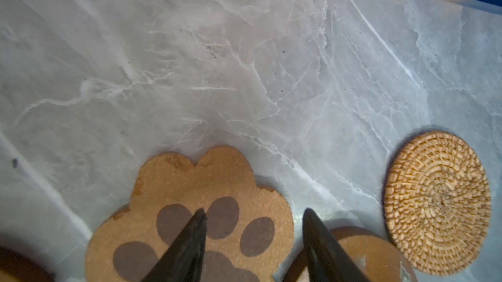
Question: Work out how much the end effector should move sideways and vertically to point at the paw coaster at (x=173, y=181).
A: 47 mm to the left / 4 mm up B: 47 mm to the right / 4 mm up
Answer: A

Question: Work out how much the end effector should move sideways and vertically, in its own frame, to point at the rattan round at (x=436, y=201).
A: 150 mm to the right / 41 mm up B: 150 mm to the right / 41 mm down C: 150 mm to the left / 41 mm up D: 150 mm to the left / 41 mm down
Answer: B

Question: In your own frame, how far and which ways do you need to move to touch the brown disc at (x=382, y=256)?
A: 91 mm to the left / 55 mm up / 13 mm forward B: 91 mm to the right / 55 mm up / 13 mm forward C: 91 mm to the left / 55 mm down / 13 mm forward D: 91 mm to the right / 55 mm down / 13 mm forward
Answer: D

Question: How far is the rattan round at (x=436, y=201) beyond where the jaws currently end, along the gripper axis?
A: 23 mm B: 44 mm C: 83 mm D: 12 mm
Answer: B

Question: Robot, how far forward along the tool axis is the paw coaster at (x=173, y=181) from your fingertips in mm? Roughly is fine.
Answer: 22 mm

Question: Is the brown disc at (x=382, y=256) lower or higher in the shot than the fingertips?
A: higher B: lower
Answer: B

